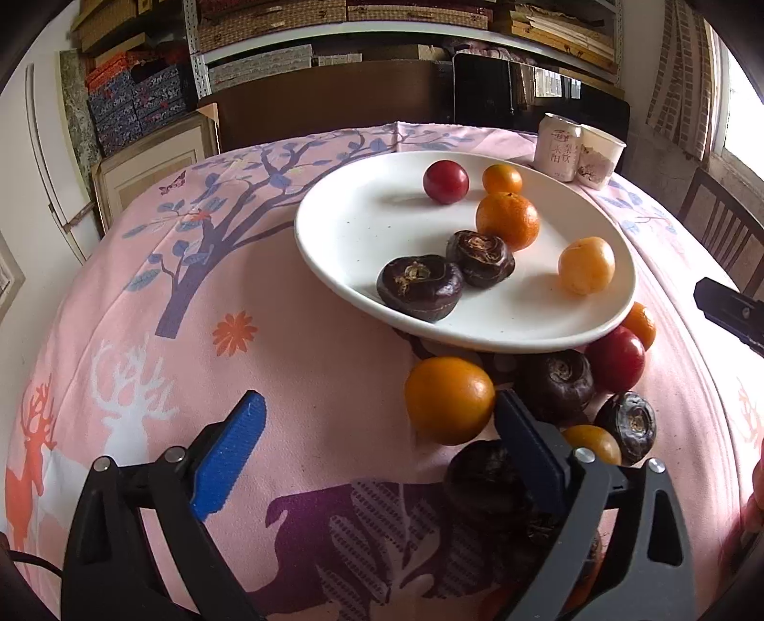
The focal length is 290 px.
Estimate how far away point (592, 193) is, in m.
0.29
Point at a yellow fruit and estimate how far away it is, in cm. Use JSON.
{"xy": [587, 262], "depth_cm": 14.1}
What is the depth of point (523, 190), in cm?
25.3
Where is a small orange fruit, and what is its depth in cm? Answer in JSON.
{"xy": [449, 395], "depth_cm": 10.4}
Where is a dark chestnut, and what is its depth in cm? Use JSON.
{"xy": [423, 287], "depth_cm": 14.6}
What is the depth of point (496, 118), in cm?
85.6
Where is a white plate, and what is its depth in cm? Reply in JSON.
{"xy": [367, 214], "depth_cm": 23.3}
